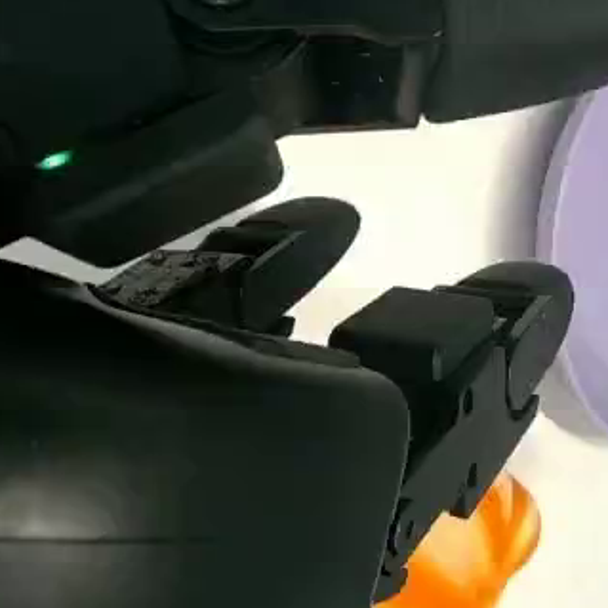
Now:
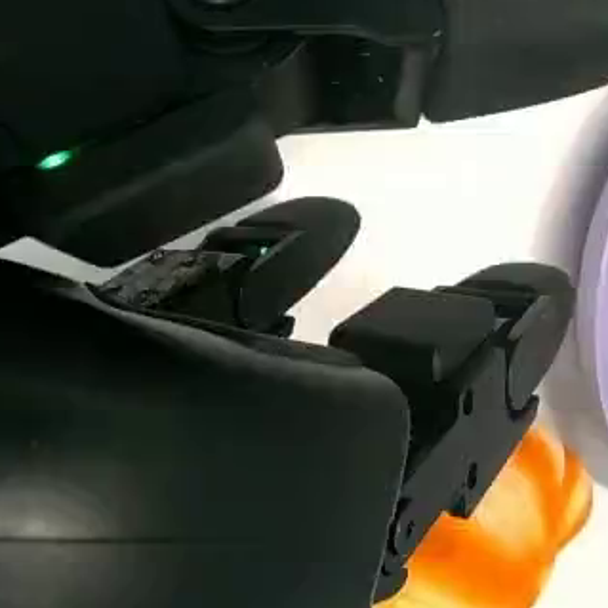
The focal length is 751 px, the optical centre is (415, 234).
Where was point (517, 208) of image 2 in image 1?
[473, 253]
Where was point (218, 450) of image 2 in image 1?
on the gripper
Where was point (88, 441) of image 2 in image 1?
on the gripper
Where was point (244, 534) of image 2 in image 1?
on the gripper
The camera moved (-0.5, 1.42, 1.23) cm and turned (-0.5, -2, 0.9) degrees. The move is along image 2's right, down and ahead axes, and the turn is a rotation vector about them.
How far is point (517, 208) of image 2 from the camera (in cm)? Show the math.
Same point in image 1: (473, 253)
Lens distortion: small
Corrected for the turn = (473, 253) rotated by (0.5, 2, -0.9) degrees = (500, 245)
Shift in y = 245 − 208 = 37 px
Pixels from centre = 245 − 234 = 11 px
Depth = (focal length × move down − pixels from centre × move ahead) ÷ shift = (751 × 1.42 − 11 × 1.23) ÷ 37 = (1066.42 − 13.53) ÷ 37 = 1052.89 ÷ 37 = 28.5 cm
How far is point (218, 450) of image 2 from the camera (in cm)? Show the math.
Same point in image 1: it moves with the camera, so can't triangulate
Estimated depth ≈ 6.0 cm
